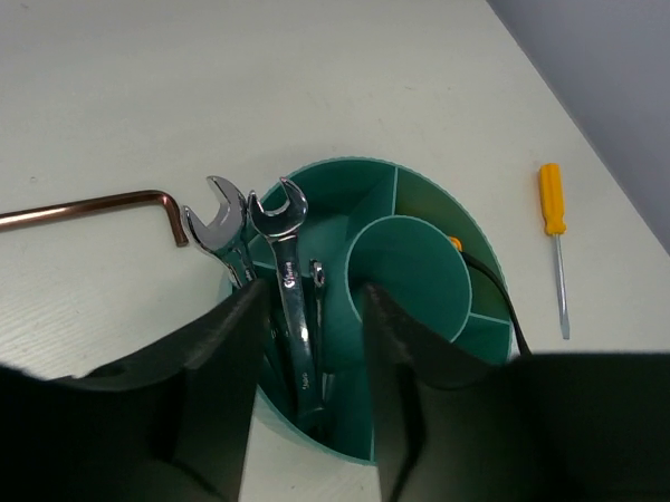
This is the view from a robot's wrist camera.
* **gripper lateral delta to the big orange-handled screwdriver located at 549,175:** right 20.4 cm
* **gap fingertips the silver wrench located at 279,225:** 3.8 cm
